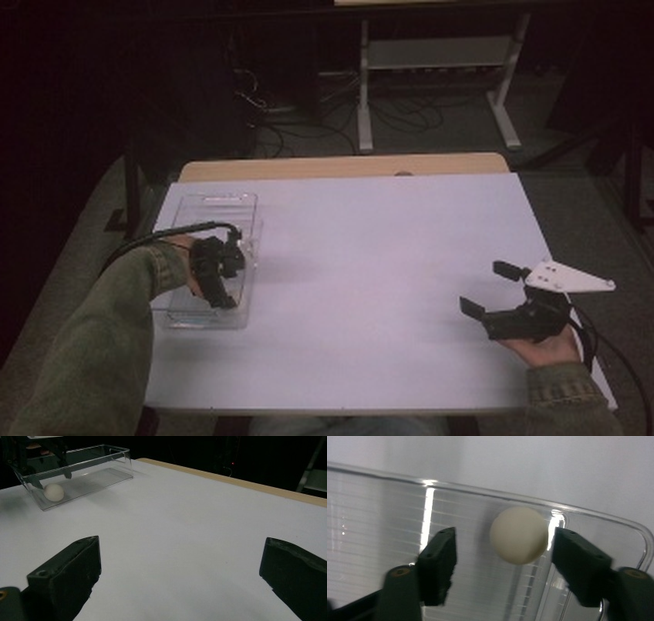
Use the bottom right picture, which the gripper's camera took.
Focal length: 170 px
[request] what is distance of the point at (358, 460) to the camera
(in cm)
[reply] ~14.2 centimetres
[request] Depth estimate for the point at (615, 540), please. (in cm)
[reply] ~14.9 centimetres
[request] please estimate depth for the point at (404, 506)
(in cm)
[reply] ~14.9 centimetres
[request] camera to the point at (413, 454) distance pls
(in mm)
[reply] ~139 millimetres
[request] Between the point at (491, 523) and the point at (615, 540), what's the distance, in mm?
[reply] ~112 millimetres
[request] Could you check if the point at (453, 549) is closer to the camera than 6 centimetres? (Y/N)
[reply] N
